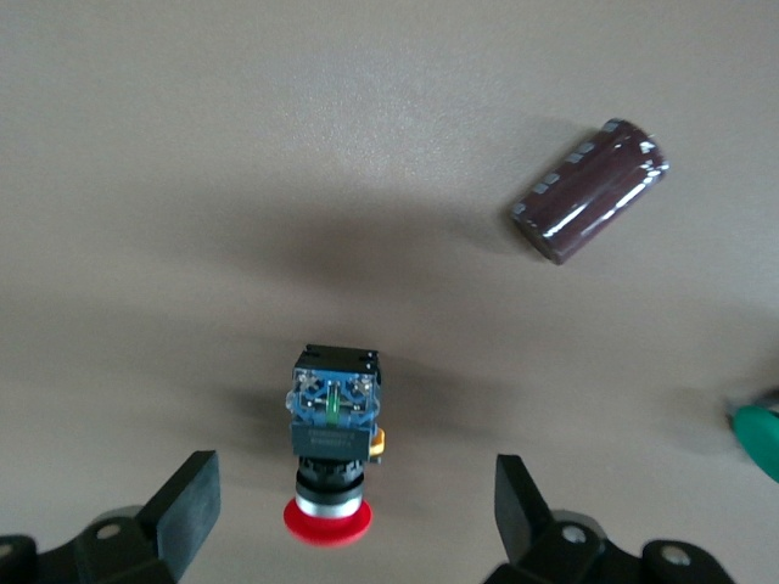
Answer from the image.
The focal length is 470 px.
A tool is carried from the red button near (331, 456) straight over to the dark cylinder near (592, 189). Does it head right or left in the picture?
Right
Tracing a straight line with your finger from the red button near (331, 456) toward the dark cylinder near (592, 189), do you move left or right?
Right
